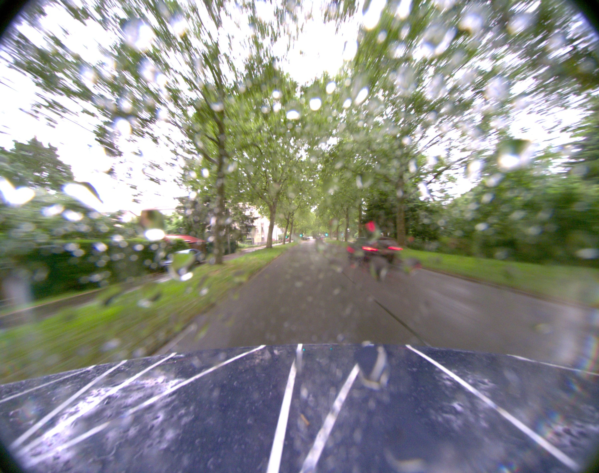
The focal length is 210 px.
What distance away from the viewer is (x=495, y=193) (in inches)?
669

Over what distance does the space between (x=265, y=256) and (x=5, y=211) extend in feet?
41.6

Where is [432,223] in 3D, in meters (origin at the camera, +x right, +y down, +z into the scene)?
(15.22, -1.81, 24.19)

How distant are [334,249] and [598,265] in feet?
58.9

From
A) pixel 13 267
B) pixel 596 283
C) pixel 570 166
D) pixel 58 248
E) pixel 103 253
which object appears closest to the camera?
pixel 596 283

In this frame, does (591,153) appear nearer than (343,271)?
No

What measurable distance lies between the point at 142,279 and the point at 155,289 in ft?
28.6

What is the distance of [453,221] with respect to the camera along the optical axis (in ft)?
78.8

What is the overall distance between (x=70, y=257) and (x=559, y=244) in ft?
83.8

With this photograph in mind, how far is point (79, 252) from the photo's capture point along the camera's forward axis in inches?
402

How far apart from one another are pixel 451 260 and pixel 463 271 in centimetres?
338

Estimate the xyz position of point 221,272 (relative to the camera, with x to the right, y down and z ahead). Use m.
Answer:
(-3.61, 1.53, 9.62)

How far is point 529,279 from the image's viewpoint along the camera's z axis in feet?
20.5

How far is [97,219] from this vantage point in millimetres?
12693

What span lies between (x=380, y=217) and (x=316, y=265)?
87.0 ft

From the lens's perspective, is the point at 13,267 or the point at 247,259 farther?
the point at 247,259

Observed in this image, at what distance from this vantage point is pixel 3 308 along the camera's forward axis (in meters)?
7.77

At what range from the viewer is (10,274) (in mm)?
7984

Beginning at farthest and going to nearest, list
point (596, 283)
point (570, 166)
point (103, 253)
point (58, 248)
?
point (570, 166)
point (103, 253)
point (58, 248)
point (596, 283)

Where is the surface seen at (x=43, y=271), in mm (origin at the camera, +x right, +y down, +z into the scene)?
(-11026, 1405, 9015)

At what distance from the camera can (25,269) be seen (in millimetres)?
8428

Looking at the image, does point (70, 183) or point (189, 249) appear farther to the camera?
point (70, 183)

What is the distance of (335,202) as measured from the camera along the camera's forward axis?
3522 cm
